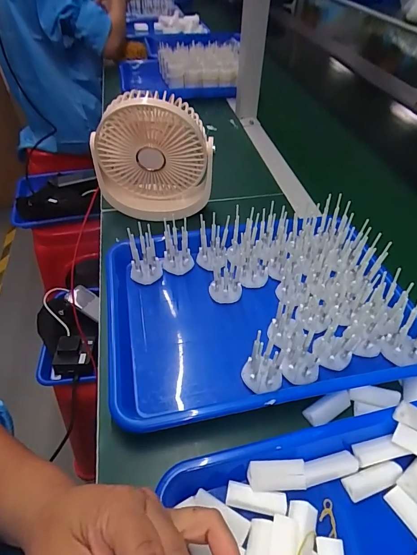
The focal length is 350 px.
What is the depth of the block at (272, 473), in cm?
28.6
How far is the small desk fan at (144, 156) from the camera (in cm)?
49.4
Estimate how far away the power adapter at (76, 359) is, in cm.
72.4
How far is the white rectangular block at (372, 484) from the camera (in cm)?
28.8
